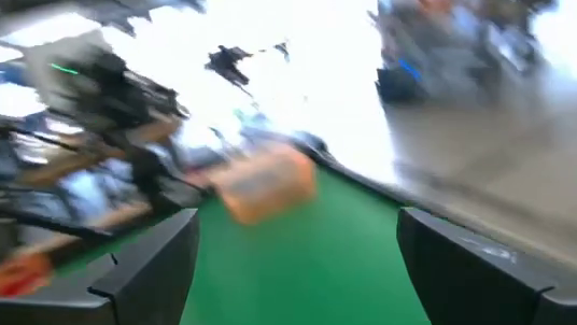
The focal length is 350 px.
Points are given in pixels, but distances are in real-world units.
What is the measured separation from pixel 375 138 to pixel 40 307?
332.0 centimetres

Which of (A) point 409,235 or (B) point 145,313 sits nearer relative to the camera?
(B) point 145,313

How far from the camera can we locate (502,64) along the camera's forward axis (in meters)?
3.49

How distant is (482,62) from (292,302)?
12.294 ft

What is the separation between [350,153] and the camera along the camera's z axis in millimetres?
3097

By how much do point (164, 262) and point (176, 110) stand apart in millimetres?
592

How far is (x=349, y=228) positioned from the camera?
56.5 cm

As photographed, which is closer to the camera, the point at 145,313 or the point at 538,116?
the point at 145,313

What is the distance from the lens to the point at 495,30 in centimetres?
340.0

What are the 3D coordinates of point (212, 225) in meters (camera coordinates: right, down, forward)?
(-0.151, 0.125, 0.691)

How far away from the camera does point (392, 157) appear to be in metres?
2.81

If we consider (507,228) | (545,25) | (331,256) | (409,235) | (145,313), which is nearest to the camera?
(145,313)

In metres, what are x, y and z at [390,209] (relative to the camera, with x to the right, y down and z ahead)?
(0.167, 0.077, 0.587)

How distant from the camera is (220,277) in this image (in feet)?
1.76

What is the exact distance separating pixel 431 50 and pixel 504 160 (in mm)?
1737

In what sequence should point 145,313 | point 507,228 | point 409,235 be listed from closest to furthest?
point 145,313
point 409,235
point 507,228

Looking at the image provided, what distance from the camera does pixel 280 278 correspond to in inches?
19.70

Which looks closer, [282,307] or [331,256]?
[282,307]

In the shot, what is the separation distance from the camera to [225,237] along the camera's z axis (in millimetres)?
641

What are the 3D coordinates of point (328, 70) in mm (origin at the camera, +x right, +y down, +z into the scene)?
(454, -1046, 4044)

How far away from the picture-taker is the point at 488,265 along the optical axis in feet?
0.23

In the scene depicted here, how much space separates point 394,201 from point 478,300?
0.55m

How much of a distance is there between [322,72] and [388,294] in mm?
3806
